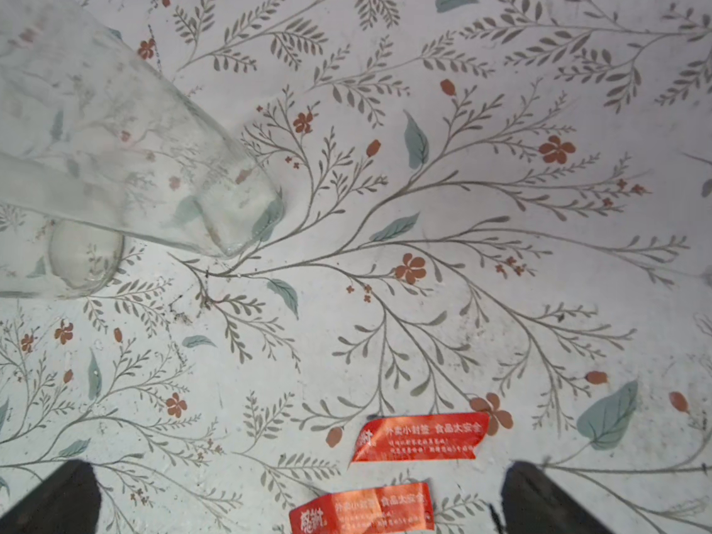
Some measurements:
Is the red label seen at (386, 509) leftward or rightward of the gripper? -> right
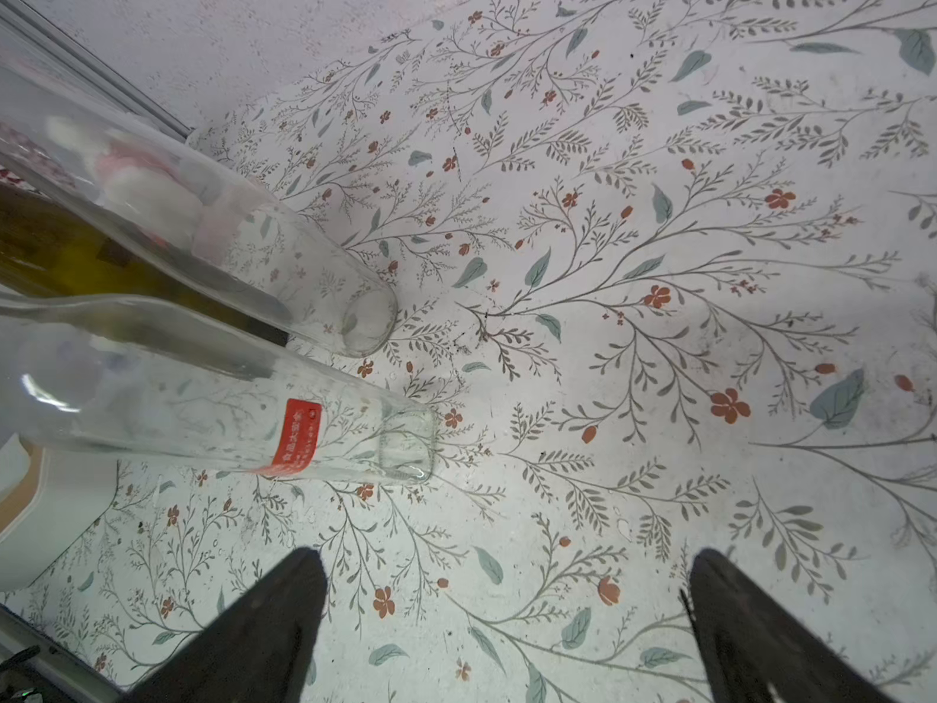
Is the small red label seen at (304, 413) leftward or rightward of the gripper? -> left
